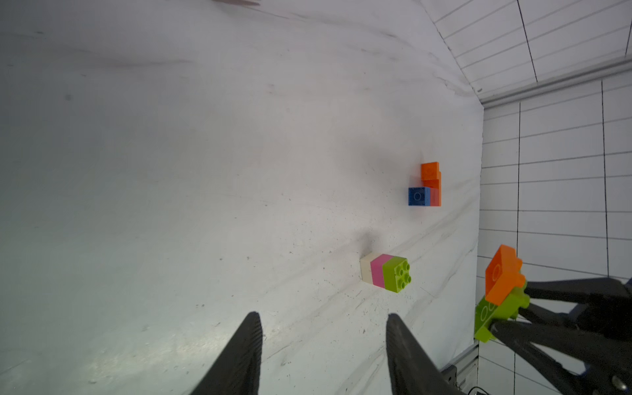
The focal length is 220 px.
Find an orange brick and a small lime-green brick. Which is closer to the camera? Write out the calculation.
Orange brick: pixel (503, 277), depth ≈ 16.1 cm
Small lime-green brick: pixel (396, 268), depth ≈ 28.0 cm
Compare the depths: 16.1 < 28.0
Closer: orange brick
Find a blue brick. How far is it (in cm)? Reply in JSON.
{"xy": [418, 194], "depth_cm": 40.6}
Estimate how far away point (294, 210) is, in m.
0.247
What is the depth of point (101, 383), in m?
0.146
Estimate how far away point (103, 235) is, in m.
0.147
